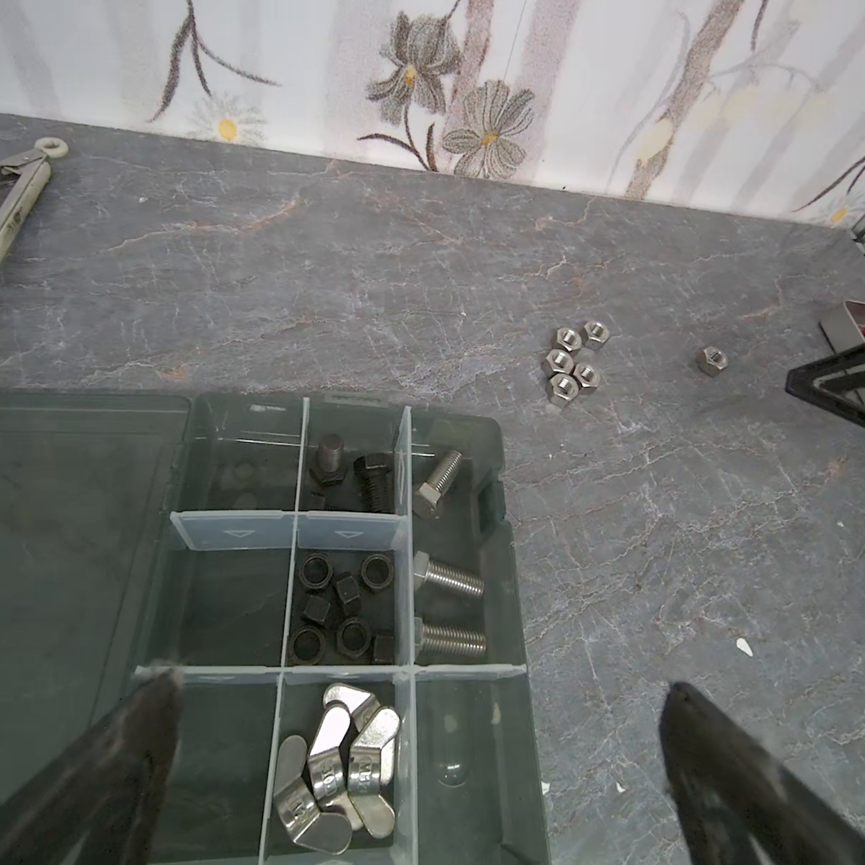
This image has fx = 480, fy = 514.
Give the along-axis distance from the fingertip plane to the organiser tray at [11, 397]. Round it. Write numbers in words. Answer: Twenty-four centimetres
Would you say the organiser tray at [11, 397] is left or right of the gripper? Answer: Left
